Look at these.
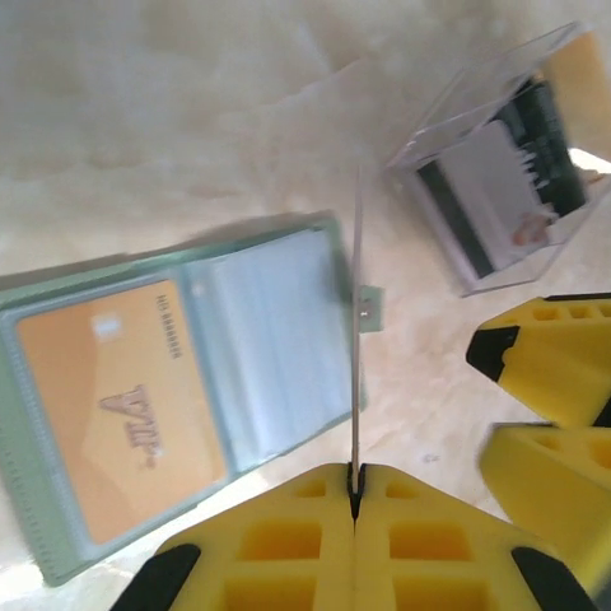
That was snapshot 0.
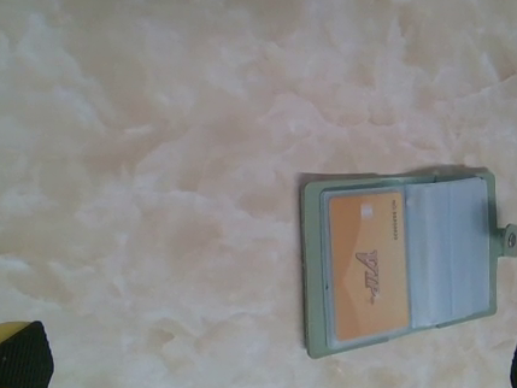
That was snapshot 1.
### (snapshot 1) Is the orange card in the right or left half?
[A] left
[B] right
[B]

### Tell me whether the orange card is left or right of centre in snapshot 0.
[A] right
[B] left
[B]

